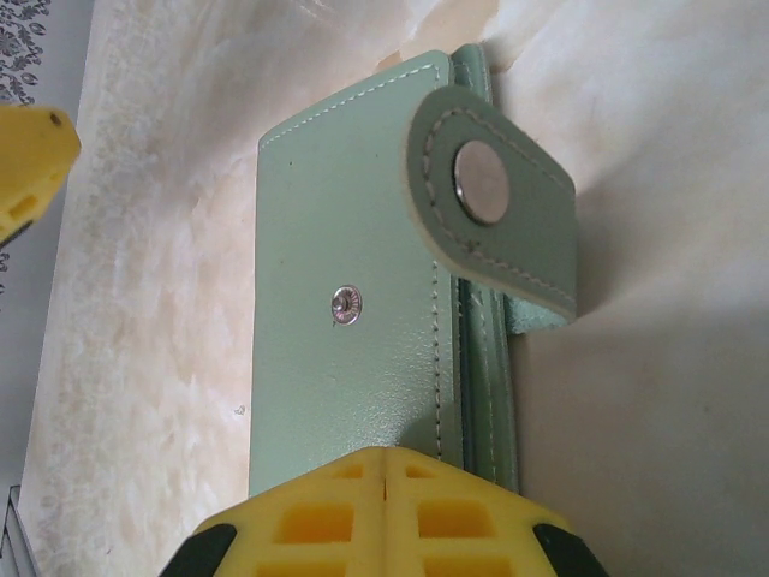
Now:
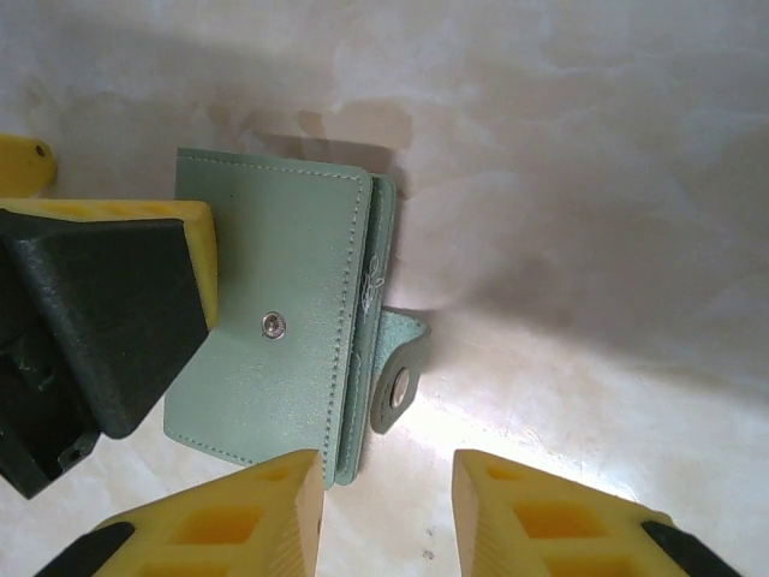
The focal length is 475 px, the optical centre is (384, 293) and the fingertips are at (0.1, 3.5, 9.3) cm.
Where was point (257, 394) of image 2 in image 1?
[334, 413]
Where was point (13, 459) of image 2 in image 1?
out of view
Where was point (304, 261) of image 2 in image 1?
[377, 194]
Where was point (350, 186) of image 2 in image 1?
[424, 80]
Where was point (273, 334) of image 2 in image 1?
[345, 318]
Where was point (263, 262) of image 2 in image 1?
[332, 223]
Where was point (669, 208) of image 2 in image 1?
out of view
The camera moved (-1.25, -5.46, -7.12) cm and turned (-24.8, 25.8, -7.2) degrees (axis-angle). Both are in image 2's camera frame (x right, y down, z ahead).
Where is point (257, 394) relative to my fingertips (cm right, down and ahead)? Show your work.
In image 1: (334, 413)
Lens distortion: small
Without the rotation = (334, 413) rotated by (24.8, -25.8, 7.2) degrees = (85, 179)
Parallax in y = 179 - 394 = -215 px
Pixels from centre = 179 - 293 = -114 px
Depth = (focal length * move down - pixels from centre * move ahead) / parallax = (475 * (-5.46) - (-114) * (-7.12)) / (-215) = (-2593.5 - 811.68) / (-215) = -3405.18 / (-215) = 15.8 cm
Right of the camera = (x - centre x) * depth / focal length = (257 - 384) * 15.8 / 475 = -4.2 cm
Down from the camera = (y - centre y) * depth / focal length = (394 - 293) * 15.8 / 475 = 3.4 cm
Offset = (right, down, depth) - fingertips = (-4.2, 3.4, 15.8) - (0.1, 3.5, 9.3) = (-4.3, -0.1, 6.5) cm
Would the fingertips close on that exact spot? no
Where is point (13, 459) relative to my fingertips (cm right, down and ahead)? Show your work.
In image 1: out of view, so can't triangulate
Depth by eye ~ 10.2 cm
Right of the camera = (x - centre x) * depth / focal length = (13 - 384) * 10.2 / 475 = -8.0 cm
Down from the camera = (y - centre y) * depth / focal length = (459 - 293) * 10.2 / 475 = 3.6 cm
Offset = (right, down, depth) - fingertips = (-8.0, 3.6, 10.2) - (0.1, 3.5, 9.3) = (-8.1, 0.1, 0.9) cm
Would the fingertips close on that exact spot? no
